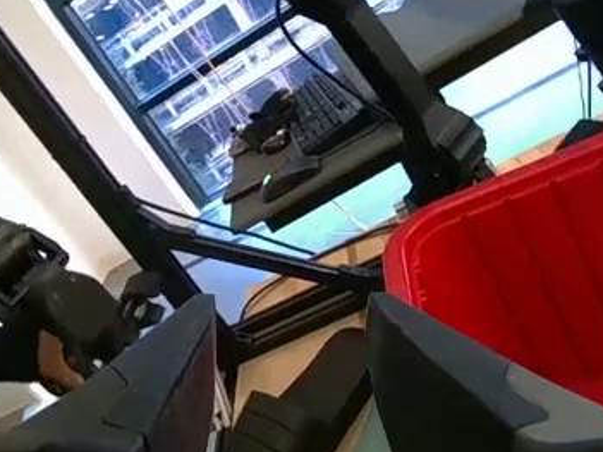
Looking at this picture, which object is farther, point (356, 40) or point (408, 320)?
point (356, 40)

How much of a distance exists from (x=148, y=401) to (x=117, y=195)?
620 millimetres

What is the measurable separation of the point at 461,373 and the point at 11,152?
3723 mm

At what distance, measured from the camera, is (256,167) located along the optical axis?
1181 mm

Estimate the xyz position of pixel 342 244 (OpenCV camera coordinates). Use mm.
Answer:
(61, 29, 882)

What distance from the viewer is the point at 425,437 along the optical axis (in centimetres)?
8.2

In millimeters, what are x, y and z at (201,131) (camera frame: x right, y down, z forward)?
(-681, -639, 3722)

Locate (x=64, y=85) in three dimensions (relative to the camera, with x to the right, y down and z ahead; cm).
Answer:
(-149.5, -88.8, 335.8)

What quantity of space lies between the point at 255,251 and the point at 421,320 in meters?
0.636

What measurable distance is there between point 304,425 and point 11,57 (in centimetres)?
48.0

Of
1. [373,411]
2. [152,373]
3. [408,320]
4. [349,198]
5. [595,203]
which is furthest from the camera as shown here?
[349,198]

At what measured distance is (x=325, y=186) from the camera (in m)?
0.986

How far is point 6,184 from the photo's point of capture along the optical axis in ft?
10.678

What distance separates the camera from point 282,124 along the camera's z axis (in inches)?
50.17

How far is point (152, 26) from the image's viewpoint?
11.206 feet

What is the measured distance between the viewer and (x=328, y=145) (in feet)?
3.523

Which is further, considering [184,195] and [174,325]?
[184,195]

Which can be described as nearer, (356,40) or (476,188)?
(476,188)

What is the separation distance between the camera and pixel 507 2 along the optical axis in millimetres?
978

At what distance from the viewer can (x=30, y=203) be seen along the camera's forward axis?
3.393 m

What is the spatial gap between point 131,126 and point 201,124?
0.471 metres

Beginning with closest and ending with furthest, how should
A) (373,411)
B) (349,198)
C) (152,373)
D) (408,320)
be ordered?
(152,373)
(408,320)
(373,411)
(349,198)

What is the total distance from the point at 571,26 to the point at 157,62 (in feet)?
11.052
